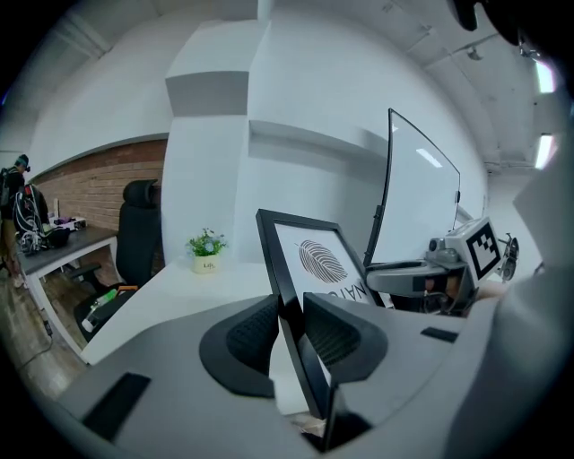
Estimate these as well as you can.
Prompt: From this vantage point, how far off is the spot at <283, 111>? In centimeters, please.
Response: 55.8cm

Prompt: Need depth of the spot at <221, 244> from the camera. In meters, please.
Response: 0.546m

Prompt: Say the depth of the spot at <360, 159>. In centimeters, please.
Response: 83.4cm

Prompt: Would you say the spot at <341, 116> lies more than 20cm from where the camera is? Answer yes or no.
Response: yes

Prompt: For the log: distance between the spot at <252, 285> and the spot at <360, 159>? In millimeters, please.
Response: 1021mm

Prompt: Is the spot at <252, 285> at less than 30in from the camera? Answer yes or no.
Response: yes

